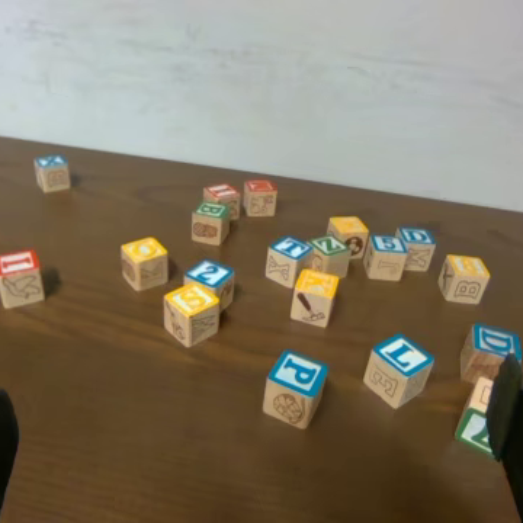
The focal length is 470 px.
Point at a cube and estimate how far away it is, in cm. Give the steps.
Location: (294, 387)
Edges: (282, 420), (306, 357)
Size in pixels = √((306 − 282)² + (420 − 357)²) = 67 px
Real size ≈ 4.1 cm
Depth = focal length × real size / size in pixels = 470 × 4.1 / 67 = 28.8 cm
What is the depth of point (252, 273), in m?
0.43
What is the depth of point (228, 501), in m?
0.25
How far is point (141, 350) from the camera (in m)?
0.34
